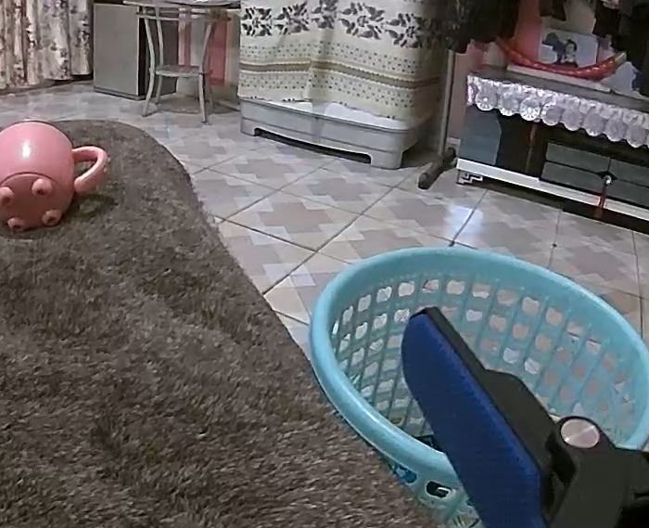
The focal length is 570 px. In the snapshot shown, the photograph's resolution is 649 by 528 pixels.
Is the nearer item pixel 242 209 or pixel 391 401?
pixel 391 401

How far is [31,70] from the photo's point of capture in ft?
8.782

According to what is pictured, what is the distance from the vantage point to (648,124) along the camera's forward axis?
1755 mm

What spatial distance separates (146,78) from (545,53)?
198.9 centimetres

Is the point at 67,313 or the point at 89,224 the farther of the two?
the point at 89,224

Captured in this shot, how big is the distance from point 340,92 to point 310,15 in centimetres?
31.8

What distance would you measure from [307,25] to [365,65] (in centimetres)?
27.9

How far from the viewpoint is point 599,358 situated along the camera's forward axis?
415 millimetres

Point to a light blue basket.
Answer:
(479, 340)

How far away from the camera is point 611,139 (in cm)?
183.6

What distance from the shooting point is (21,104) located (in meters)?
2.465

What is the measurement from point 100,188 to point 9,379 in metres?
0.248

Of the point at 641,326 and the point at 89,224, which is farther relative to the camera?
the point at 641,326

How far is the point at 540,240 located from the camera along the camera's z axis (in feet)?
5.771

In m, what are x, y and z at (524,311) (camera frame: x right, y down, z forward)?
(0.174, 0.046, 0.474)

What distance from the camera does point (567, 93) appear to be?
1.895 metres

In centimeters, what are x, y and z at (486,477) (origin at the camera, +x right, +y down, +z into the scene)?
(2.8, 3.5, 8.8)

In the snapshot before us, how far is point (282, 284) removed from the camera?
54.35 inches

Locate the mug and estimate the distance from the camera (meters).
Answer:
(34, 177), 0.393 meters
